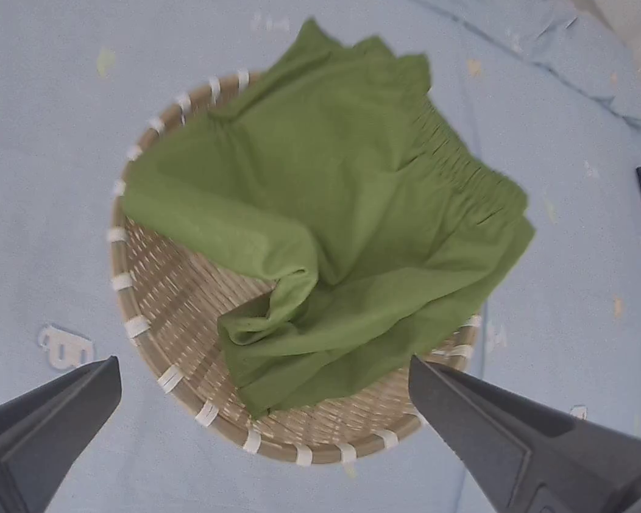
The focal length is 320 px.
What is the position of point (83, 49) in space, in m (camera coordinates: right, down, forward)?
(-0.260, -0.229, 0.242)

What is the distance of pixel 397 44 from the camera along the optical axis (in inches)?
15.14

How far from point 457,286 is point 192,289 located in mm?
190

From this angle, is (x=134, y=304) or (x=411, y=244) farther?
(x=411, y=244)

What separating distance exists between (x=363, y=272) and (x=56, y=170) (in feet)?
0.926

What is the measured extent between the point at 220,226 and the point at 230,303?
0.100 m

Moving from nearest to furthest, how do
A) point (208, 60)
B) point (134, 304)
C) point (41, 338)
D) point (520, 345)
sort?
point (134, 304), point (41, 338), point (208, 60), point (520, 345)

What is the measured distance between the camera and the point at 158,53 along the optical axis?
270mm

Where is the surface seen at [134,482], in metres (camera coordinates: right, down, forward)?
(-0.138, 0.188, 0.199)

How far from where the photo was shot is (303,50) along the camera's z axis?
215 millimetres

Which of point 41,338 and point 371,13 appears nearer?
point 41,338

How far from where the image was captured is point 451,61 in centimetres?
41.4

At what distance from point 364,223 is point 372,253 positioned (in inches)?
0.90

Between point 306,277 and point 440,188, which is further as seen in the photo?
point 440,188

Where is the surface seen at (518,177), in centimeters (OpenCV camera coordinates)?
(27.7, -10.0, 40.2)

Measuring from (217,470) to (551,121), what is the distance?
2.249ft

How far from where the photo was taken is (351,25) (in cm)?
36.6

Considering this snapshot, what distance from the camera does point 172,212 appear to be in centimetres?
15.1

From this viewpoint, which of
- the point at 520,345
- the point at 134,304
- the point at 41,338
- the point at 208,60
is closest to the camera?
the point at 134,304

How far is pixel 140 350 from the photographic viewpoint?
5.92 inches

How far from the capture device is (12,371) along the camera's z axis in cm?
17.9

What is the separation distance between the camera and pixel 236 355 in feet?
0.616

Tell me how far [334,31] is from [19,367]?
50.3 centimetres
